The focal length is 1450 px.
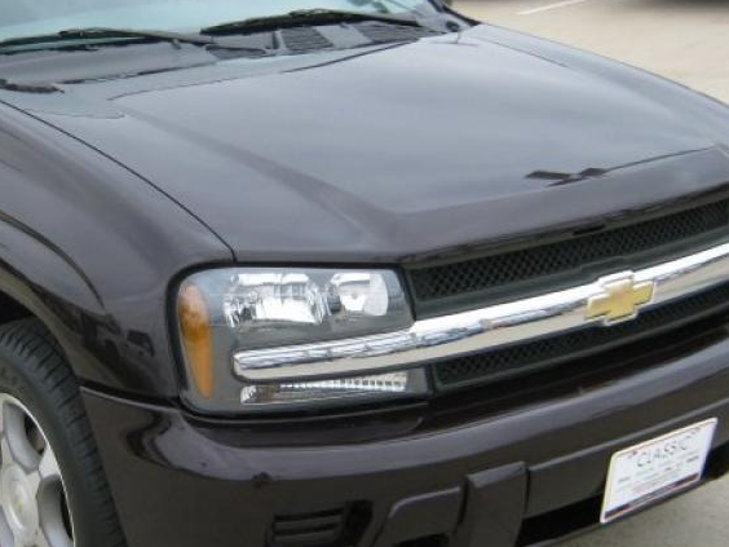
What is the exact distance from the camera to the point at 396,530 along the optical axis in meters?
2.65

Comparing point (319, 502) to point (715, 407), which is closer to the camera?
point (319, 502)

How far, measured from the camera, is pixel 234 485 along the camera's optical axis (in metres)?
2.58

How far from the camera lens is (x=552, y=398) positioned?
9.26 ft

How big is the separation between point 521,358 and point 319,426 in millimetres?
447

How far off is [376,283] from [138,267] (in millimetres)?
444

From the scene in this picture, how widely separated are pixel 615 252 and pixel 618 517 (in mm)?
543

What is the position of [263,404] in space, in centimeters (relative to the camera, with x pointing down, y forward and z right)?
(24, 264, -18)

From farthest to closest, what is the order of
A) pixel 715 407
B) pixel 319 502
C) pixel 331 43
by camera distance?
1. pixel 331 43
2. pixel 715 407
3. pixel 319 502

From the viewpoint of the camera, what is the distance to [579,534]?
299 cm

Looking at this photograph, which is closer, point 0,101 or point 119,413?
point 119,413

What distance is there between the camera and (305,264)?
2.66 metres

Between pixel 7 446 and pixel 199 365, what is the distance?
0.78 metres

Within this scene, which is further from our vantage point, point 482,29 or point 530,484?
point 482,29

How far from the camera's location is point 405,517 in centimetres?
264

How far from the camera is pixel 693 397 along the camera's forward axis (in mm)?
3004

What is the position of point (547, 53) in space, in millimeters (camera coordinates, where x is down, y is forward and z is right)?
(-588, 3941, 488)

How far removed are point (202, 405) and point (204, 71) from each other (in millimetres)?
1141

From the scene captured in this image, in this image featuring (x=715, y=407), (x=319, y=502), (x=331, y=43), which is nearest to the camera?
(x=319, y=502)

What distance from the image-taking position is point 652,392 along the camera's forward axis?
2.92m

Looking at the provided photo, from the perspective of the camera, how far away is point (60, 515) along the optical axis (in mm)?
3133

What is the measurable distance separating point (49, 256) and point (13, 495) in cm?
66

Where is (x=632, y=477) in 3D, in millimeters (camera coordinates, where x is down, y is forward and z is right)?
(412, 2981, 539)
